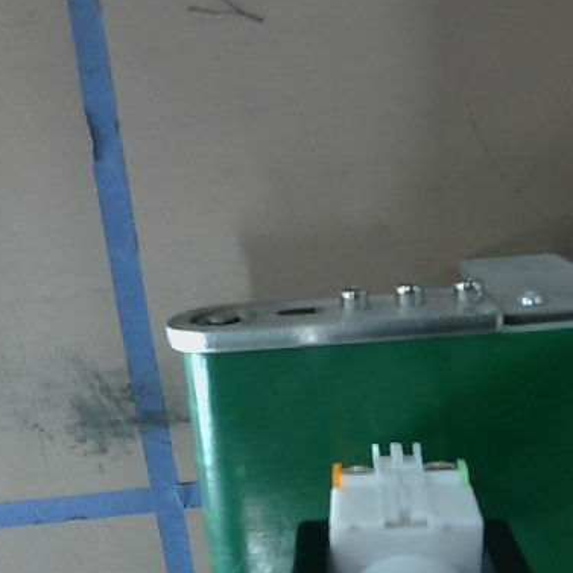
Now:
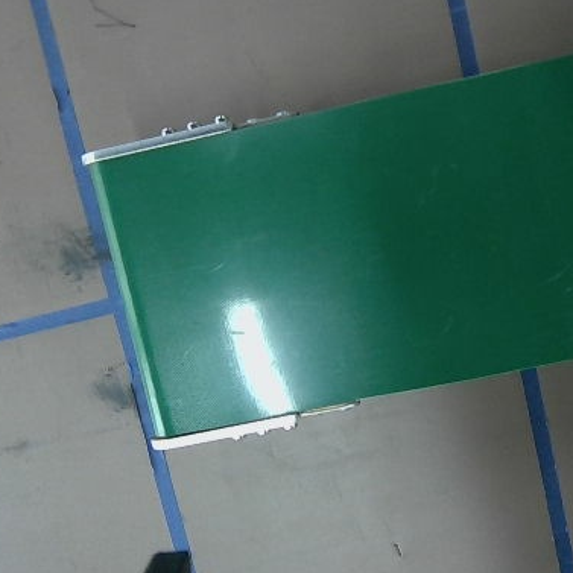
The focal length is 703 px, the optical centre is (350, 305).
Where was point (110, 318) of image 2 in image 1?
[150, 518]
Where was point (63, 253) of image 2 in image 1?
[76, 406]
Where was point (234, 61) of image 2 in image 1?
[441, 117]
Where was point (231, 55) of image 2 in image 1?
[438, 105]
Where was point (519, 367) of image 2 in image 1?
out of view
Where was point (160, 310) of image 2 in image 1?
out of view
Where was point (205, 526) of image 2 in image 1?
out of view
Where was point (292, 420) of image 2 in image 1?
out of view
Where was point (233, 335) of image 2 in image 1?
out of view
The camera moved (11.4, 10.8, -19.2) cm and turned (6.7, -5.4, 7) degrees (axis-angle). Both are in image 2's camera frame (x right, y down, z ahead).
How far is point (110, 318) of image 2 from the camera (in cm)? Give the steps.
In image 1: (150, 518)
Lens distortion: small
Without the rotation = (150, 518) rotated by (-6.7, 5.4, -7) degrees = (245, 626)
Disparity in y = 626 - 318 = 308 px
Pixels from centre = 626 - 305 = 321 px
Depth = (focal length · move down - pixels from centre · move ahead) / disparity = (703 · 10.8 - 321 · (-19.2)) / 308 = (7592.4 - (-6163.2)) / 308 = 13755.6 / 308 = 44.7 cm
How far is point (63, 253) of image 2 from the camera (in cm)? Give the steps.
In image 1: (76, 406)
Lens distortion: small
Without the rotation = (76, 406) rotated by (-6.7, 5.4, -7) degrees = (163, 516)
Disparity in y = 516 - 253 = 263 px
Pixels from centre = 516 - 305 = 211 px
Depth = (focal length · move down - pixels from centre · move ahead) / disparity = (703 · 10.8 - 211 · (-19.2)) / 263 = (7592.4 - (-4051.2)) / 263 = 11643.6 / 263 = 44.3 cm
